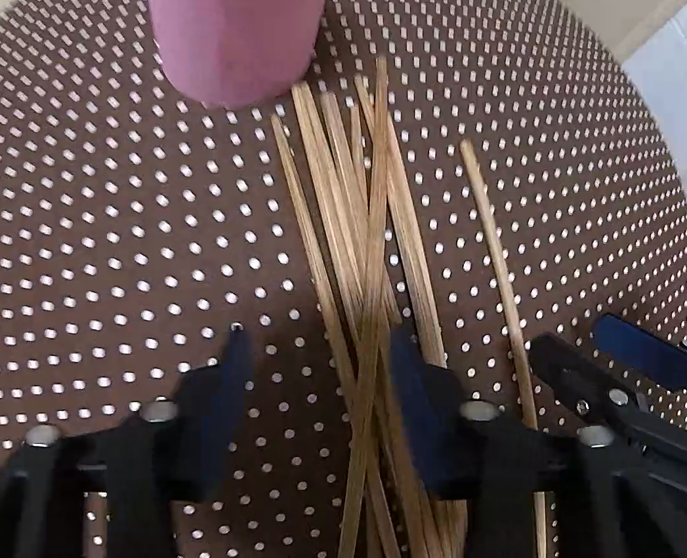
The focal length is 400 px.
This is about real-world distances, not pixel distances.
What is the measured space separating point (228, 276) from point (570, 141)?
0.191m

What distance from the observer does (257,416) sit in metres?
0.132

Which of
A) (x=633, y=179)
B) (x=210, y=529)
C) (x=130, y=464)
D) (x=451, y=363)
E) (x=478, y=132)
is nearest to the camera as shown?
(x=130, y=464)

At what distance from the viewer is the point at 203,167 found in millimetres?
146

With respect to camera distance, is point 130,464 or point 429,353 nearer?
point 130,464

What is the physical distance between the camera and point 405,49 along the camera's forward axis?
0.180 meters

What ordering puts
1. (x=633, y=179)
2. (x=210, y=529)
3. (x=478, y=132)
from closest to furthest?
(x=210, y=529) < (x=478, y=132) < (x=633, y=179)

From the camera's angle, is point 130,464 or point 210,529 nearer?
point 130,464

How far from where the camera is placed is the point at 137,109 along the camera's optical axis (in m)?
0.144

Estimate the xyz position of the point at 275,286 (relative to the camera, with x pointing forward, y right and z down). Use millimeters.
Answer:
(143, -24, 3)

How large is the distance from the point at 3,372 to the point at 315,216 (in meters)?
0.140

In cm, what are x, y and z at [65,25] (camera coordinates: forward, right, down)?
(14.4, -14.6, -13.0)

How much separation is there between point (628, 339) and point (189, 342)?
0.580 feet

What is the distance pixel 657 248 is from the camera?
19.3 centimetres

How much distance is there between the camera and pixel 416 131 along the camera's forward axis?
0.169 metres

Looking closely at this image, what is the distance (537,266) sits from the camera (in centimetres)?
16.9

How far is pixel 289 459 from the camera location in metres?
0.131

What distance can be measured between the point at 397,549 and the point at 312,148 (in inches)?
6.36

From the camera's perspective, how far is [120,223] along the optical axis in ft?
0.441

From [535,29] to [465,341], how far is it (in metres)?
0.212

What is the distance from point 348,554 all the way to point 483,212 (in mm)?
148

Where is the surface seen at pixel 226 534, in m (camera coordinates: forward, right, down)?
(0.121, -0.040, 0.093)

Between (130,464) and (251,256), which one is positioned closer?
(130,464)
